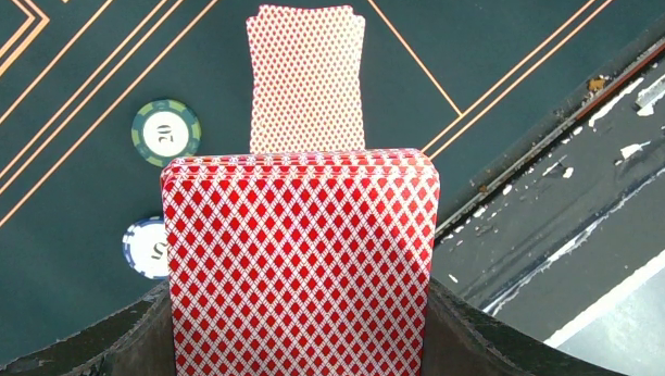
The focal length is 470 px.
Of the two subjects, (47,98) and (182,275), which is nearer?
(182,275)

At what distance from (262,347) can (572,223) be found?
0.290 meters

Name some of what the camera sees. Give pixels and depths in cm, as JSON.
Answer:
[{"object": "deck", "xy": [302, 283], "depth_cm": 10.9}, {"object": "green chip", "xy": [166, 133], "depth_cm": 28.0}]

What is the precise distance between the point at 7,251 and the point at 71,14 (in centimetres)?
15.6

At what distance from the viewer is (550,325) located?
350 mm

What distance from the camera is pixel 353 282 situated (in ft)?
0.363

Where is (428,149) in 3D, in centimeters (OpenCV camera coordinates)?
(6.1, -2.4, 30.8)

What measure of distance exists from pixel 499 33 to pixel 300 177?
24.0 centimetres

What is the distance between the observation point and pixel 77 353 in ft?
0.246

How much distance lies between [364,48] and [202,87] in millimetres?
100

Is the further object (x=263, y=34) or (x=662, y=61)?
(x=662, y=61)

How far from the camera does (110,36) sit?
10.66 inches

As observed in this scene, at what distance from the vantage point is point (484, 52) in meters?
0.298

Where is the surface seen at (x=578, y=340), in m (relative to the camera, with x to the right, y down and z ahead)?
(0.186, 0.116, 0.356)

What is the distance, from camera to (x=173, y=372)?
10.1 centimetres

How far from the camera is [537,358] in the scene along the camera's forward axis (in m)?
0.082

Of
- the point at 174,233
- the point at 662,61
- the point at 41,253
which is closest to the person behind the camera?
the point at 174,233

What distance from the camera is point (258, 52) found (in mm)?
283
